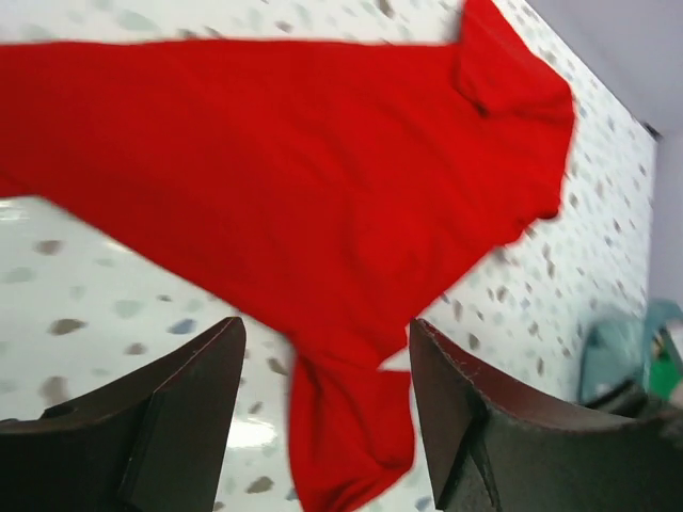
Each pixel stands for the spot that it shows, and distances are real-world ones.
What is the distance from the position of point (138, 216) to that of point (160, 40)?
4.57 inches

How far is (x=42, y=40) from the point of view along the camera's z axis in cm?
22.7

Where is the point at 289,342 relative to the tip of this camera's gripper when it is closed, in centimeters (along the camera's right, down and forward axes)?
(-3.5, 3.7, 15.6)

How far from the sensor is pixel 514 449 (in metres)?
0.060

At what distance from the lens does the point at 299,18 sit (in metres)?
0.323

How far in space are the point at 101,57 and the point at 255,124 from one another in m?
0.097

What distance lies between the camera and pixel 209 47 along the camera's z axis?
0.275 metres

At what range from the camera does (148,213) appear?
0.247 m

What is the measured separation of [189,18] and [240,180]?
11.2 cm

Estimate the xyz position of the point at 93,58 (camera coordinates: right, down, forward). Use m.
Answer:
(-0.146, -0.115, 0.235)

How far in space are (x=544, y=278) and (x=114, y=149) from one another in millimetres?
466

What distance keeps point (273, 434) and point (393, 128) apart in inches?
10.49

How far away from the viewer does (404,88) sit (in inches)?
14.84

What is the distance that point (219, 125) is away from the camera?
0.908ft

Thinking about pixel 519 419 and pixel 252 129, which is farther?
pixel 252 129

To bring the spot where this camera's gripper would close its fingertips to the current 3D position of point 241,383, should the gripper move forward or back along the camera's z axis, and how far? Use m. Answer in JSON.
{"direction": "forward", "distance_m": 0.133}

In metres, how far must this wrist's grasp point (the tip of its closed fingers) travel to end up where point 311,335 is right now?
0.159

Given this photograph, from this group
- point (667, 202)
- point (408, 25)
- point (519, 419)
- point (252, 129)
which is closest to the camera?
point (519, 419)

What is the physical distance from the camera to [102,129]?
0.776ft

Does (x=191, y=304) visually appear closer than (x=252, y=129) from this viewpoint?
Yes

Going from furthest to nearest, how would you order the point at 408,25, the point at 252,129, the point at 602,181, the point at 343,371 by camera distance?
the point at 602,181 > the point at 408,25 > the point at 343,371 > the point at 252,129

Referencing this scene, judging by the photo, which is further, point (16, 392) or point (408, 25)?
point (408, 25)

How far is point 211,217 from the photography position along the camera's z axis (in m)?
0.269

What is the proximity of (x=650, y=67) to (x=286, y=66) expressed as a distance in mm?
600

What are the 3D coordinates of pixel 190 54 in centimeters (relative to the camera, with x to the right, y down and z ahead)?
(-10.2, -13.3, 26.7)

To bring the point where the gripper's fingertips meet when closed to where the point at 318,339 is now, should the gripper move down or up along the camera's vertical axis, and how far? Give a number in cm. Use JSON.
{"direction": "down", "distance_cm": 3.5}

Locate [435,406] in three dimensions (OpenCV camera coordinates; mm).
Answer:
(23, 39, 109)
